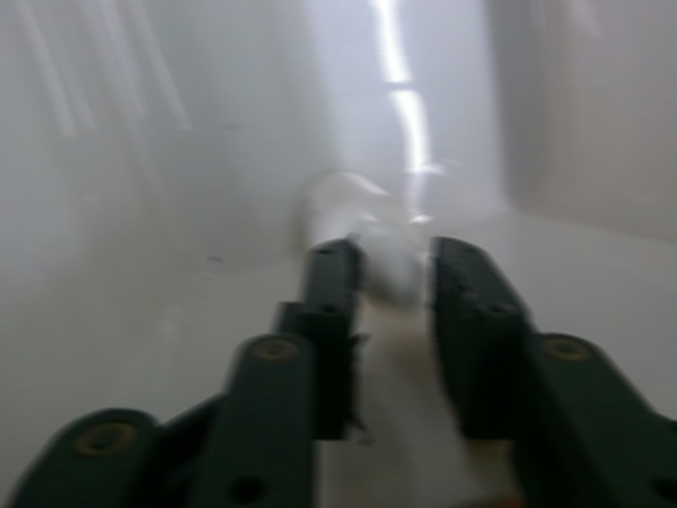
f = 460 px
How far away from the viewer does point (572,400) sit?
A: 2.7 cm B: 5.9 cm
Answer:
B
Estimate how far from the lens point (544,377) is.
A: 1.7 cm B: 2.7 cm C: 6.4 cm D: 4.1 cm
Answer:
C
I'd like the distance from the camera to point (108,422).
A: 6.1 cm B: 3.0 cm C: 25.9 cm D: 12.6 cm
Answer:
A
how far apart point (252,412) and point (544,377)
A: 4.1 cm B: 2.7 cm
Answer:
A
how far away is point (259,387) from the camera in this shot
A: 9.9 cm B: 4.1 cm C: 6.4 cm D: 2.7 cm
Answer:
C
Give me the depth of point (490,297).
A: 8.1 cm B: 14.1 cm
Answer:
A
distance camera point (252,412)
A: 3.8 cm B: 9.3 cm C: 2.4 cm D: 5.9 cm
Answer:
D
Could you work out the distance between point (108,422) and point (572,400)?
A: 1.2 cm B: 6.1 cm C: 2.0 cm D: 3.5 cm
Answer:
B
